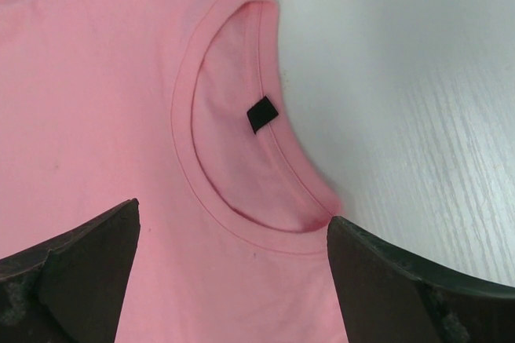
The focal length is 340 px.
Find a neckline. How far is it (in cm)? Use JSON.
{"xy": [231, 217], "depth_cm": 25.1}
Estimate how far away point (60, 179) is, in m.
0.305
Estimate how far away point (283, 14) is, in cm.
22.0
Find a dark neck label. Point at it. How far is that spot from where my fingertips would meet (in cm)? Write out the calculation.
Where the fingertips would meet: pixel (228, 221), depth ≈ 14.9 cm
Dark neck label: pixel (262, 113), depth ≈ 23.2 cm
Ahead = object depth - fingertip depth = 23.2 - 14.9 = 8.3 cm
Right of the fingertips ≈ 2.1 cm
Down from the fingertips ≈ -6.5 cm
Straight-line distance = sqrt(ahead^2 + right^2 + down^2) = sqrt(8.3^2 + 2.1^2 + (-6.5)^2) = 10.7 cm
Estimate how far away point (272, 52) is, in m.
0.225
